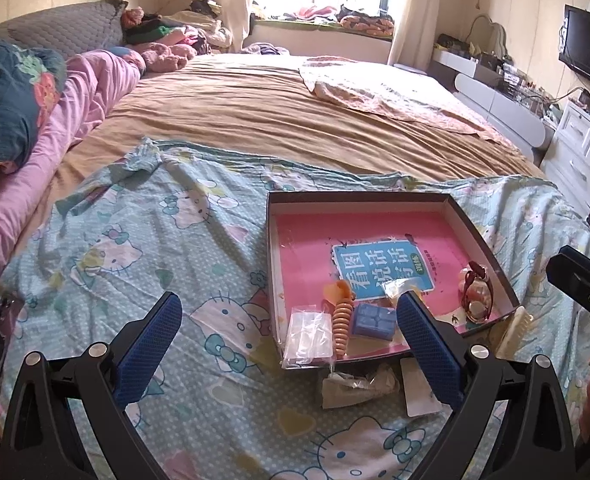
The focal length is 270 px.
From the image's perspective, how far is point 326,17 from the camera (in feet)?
6.85

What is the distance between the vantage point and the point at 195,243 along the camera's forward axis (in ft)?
1.06

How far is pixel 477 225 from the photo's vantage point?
1.265 feet

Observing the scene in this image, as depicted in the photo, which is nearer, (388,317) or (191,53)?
(388,317)

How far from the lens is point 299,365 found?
19.1 centimetres

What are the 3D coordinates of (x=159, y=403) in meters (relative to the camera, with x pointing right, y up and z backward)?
(-0.120, -0.151, -0.184)

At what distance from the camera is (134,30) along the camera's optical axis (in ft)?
3.92

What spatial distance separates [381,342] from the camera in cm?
24.4

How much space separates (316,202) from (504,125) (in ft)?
6.11

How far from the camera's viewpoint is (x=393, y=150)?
0.55 m

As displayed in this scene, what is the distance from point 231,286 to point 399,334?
186 millimetres

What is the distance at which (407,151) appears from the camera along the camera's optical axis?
1.806ft

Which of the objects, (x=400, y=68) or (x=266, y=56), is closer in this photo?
(x=266, y=56)

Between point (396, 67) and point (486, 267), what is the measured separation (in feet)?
8.22

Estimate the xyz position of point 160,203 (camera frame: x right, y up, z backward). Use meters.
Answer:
(-0.211, 0.055, -0.375)

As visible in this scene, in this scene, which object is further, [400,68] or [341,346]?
[400,68]

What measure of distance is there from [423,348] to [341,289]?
18.7cm
